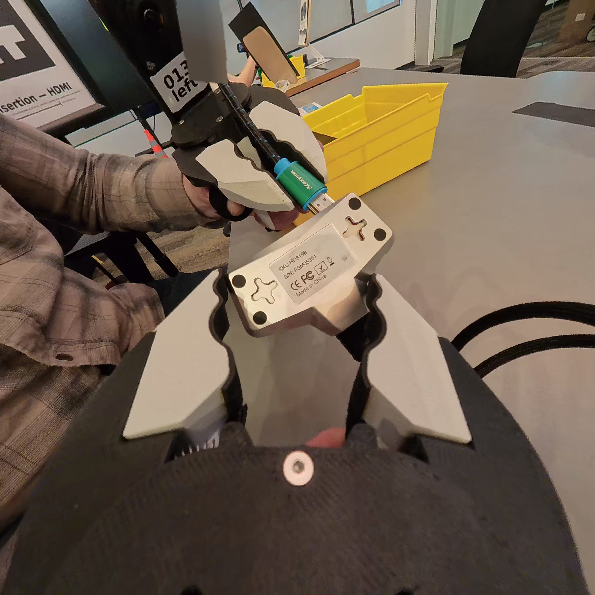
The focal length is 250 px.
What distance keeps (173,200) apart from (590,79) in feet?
2.56

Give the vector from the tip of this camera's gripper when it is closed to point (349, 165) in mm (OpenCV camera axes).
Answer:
(77, -185, 223)

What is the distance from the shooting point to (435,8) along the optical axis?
350.3 centimetres

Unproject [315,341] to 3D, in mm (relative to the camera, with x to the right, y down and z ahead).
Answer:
(19, 45, 257)

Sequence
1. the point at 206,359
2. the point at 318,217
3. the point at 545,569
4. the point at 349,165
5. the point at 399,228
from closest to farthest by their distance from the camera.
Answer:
the point at 545,569 < the point at 206,359 < the point at 318,217 < the point at 399,228 < the point at 349,165

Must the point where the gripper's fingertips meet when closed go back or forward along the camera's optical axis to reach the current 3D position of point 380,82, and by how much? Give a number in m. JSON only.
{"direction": "forward", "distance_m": 0.857}

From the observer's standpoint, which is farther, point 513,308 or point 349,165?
point 349,165

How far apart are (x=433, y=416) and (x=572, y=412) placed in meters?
0.18

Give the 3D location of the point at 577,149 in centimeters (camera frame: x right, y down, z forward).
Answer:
(38.0, -20.1, 33.9)

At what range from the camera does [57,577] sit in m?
0.04

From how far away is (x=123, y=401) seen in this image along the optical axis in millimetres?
66

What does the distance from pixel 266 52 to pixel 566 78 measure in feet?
3.85

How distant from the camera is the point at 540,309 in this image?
104mm

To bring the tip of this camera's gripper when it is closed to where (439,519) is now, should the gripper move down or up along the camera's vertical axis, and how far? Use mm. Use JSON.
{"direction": "down", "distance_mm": 53}

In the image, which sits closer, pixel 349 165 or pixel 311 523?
pixel 311 523

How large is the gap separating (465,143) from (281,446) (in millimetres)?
557

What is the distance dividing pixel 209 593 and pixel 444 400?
0.205ft

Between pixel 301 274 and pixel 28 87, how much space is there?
67.2 cm

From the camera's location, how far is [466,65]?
102.6 centimetres

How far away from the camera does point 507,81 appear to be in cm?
58.4

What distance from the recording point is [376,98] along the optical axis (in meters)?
0.49

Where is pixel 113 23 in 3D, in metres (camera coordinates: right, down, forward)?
(-0.109, -0.163, 0.148)

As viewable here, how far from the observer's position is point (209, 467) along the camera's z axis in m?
0.05

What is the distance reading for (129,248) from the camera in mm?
524

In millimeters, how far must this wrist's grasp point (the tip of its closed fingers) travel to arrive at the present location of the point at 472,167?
404

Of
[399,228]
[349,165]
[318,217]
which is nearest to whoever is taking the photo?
[318,217]
